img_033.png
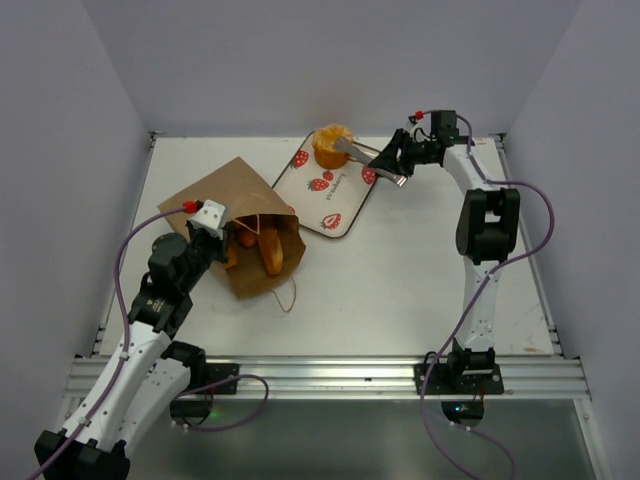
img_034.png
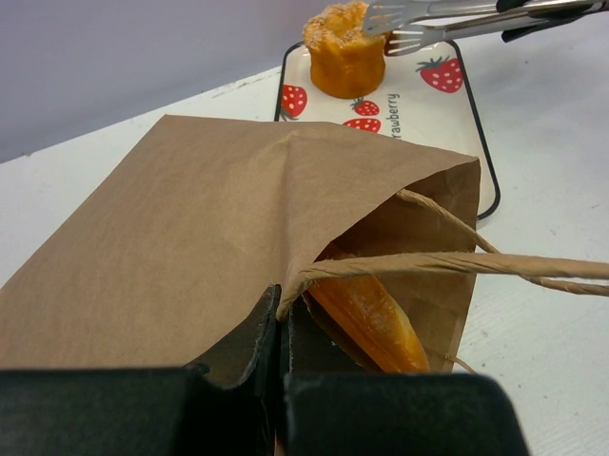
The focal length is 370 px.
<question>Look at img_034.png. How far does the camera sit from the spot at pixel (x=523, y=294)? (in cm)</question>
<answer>roughly 36.0 cm</answer>
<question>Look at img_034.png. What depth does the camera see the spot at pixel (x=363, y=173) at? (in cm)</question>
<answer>roughly 16.5 cm</answer>
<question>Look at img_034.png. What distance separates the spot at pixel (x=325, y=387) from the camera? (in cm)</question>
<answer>roughly 3.3 cm</answer>
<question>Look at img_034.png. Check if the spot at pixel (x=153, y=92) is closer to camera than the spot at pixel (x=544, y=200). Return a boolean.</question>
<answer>false</answer>
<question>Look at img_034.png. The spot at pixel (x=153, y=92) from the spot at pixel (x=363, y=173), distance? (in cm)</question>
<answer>roughly 51.8 cm</answer>
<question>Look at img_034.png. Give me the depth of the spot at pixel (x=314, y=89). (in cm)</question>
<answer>roughly 54.8 cm</answer>
